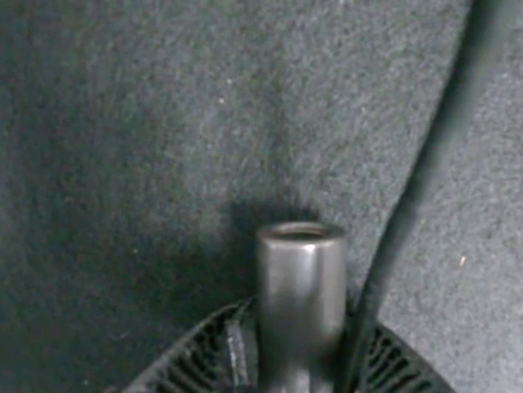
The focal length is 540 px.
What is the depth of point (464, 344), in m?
0.12
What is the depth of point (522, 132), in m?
0.12
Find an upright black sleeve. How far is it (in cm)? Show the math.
Pixel: (299, 298)
Edge pixels: (257, 315), (345, 315)
Apparent span = 345 - 257 = 88 px
Real span ≈ 1.8 cm
Depth = focal length · real span / apparent span = 540 · 1.8 / 88 = 11.0 cm
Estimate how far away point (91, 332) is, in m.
0.12
